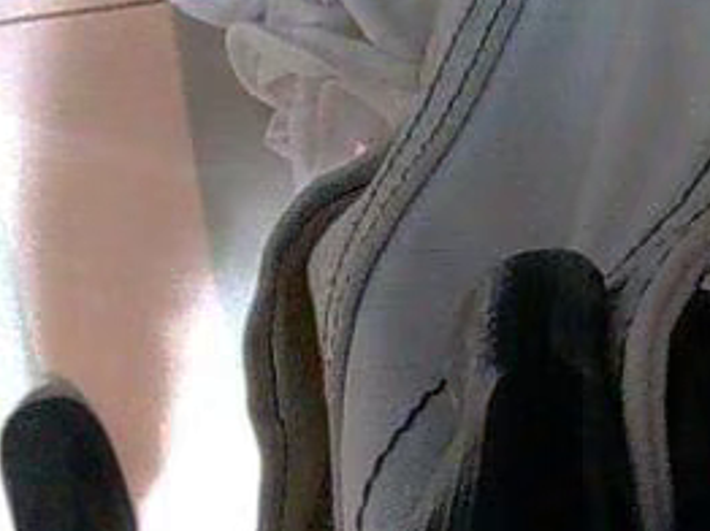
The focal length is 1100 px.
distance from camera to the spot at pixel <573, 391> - 2.8 in
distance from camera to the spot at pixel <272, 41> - 23.8 in
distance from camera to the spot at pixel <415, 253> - 5.1 in
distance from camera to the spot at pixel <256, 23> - 24.1 in
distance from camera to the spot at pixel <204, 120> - 25.8 in
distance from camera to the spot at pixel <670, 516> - 2.6 in
